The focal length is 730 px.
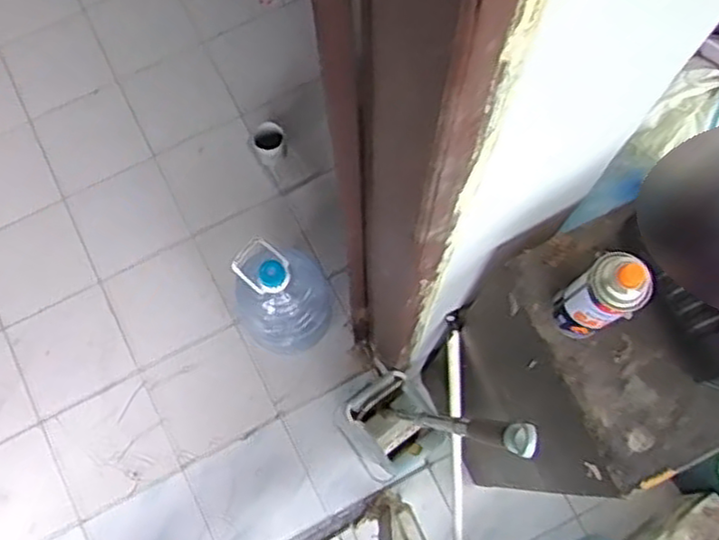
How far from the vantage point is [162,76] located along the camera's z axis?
7.705ft

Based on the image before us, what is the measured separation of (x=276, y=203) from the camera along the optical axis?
7.121ft

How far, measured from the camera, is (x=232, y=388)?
2.060 metres

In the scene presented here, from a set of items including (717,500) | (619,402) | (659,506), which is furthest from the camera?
(659,506)

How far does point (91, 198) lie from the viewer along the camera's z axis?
87.40 inches

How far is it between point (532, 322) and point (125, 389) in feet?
4.638

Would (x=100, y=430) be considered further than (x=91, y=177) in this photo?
No

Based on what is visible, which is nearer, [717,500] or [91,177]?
[717,500]

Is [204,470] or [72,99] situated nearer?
[204,470]

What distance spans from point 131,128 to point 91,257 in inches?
17.10

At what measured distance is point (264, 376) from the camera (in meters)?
2.052

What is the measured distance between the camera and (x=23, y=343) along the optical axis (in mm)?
2109

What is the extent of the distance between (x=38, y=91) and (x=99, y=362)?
0.939 meters

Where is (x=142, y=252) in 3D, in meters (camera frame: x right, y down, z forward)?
(-0.651, -0.053, 2.180)

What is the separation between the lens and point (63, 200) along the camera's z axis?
7.324ft

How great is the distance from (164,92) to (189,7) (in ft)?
1.127

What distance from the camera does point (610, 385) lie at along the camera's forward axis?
93.7 centimetres

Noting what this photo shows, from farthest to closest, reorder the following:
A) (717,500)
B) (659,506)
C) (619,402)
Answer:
(659,506) → (717,500) → (619,402)

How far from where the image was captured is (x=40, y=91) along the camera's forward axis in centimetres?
235.7

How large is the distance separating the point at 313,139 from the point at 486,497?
1136mm

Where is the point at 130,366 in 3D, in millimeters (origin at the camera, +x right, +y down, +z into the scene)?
(-652, 275, 2070)

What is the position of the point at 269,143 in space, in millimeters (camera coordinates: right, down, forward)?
(-262, -367, 2109)

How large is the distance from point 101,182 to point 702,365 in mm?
1845
